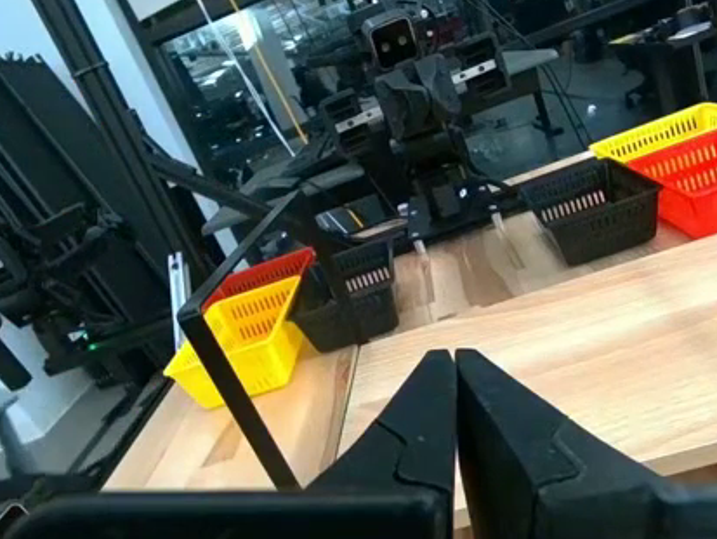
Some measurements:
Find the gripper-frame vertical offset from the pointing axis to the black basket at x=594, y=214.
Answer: It's 7.2 centimeters down.
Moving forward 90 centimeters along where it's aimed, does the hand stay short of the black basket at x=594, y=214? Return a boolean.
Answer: false
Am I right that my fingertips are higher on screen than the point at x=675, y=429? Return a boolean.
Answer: True.
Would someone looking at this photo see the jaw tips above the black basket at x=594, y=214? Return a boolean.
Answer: False.
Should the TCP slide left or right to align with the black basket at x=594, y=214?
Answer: Right, that's it.
